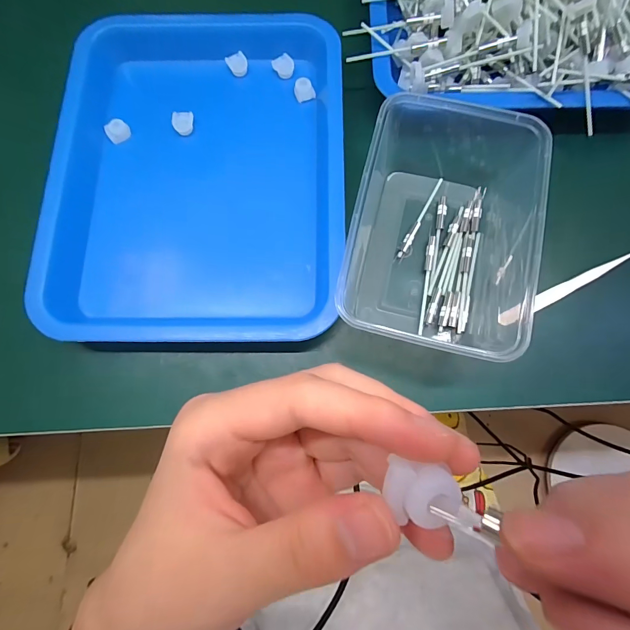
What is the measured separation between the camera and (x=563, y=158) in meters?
0.308

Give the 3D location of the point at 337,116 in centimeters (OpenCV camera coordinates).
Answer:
(1.8, -15.8, 28.1)

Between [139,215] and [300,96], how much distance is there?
17.7 cm

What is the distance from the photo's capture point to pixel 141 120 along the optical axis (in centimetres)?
31.3

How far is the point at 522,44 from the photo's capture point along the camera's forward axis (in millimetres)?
258

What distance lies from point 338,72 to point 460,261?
0.186m

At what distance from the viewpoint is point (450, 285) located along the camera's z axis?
0.270 meters

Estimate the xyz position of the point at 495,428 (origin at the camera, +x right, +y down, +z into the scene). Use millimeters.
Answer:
(498, 312, 976)

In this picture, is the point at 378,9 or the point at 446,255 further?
the point at 378,9

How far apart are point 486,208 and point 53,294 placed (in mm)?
337

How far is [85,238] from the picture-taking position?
0.927 ft

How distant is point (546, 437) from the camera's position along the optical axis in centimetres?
91.4

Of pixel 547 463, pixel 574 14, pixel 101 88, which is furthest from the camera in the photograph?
pixel 547 463

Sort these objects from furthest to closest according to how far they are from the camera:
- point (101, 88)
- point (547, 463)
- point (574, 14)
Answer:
point (547, 463) → point (101, 88) → point (574, 14)

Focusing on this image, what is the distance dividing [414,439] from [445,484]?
1.4 centimetres

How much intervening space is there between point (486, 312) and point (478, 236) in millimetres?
62

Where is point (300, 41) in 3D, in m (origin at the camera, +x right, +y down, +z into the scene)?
(-0.013, -0.239, 0.309)

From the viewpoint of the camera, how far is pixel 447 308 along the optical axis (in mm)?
263

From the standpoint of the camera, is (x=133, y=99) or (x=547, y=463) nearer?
(x=133, y=99)

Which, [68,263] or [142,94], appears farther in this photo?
[142,94]

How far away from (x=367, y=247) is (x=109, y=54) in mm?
275

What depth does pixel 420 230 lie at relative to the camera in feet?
0.926

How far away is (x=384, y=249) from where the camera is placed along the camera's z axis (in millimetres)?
281
